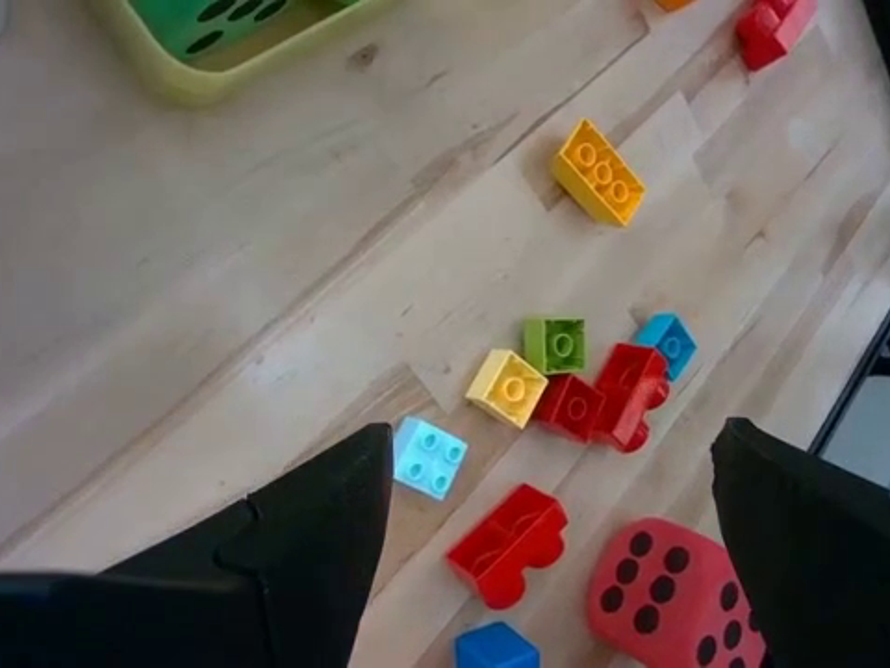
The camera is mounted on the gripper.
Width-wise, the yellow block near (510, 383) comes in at 3.6 centimetres.
